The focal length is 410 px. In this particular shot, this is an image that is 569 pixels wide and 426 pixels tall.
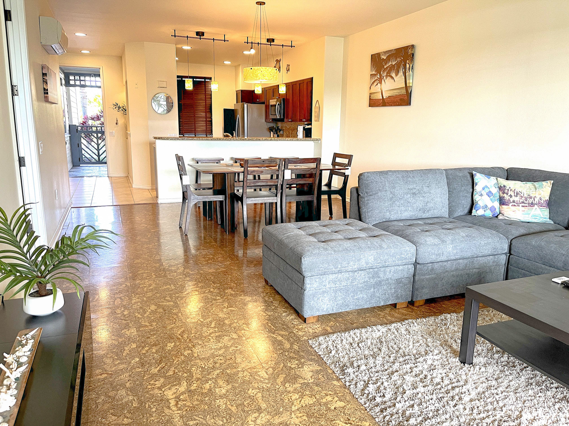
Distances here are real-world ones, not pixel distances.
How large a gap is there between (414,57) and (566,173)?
8.62 ft

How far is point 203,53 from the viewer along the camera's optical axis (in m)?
8.55

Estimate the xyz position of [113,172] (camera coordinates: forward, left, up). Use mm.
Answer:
(9781, 4041, 960)

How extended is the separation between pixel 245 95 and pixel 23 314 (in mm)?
8693

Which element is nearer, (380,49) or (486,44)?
(486,44)

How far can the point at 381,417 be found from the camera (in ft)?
5.69

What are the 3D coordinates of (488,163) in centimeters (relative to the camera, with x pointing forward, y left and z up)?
(439, -217, 53)

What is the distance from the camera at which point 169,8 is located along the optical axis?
522 cm

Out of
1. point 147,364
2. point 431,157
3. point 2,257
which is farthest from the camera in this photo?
point 431,157

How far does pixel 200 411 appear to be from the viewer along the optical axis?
177 cm

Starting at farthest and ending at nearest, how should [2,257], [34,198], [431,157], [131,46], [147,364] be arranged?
[131,46] > [431,157] > [34,198] > [147,364] > [2,257]

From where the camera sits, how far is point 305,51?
754cm

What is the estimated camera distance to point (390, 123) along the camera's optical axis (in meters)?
5.87

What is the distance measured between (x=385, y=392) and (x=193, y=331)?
1156 mm

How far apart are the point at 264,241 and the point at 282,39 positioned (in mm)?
5153

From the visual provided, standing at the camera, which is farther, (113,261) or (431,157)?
(431,157)

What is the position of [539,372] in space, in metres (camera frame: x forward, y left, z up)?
(1.92, -1.18, -0.74)

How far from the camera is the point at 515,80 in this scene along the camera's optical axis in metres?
4.06

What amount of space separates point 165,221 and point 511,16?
14.6ft

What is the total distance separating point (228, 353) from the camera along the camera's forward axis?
222 centimetres

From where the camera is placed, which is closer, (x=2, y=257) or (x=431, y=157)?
(x=2, y=257)

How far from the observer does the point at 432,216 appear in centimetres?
354

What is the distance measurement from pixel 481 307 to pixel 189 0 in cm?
454
